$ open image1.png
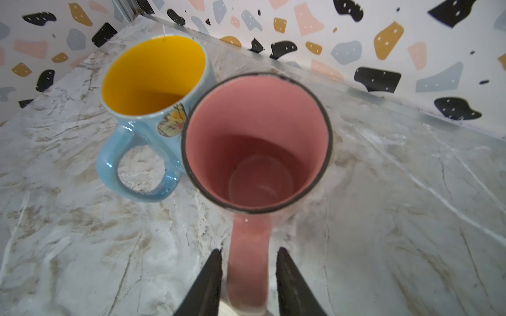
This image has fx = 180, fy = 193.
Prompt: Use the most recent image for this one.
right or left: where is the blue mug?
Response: left

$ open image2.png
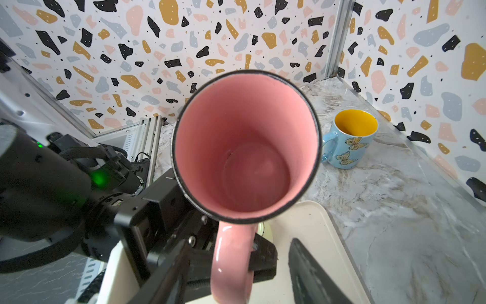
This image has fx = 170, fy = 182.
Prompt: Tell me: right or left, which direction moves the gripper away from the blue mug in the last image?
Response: left

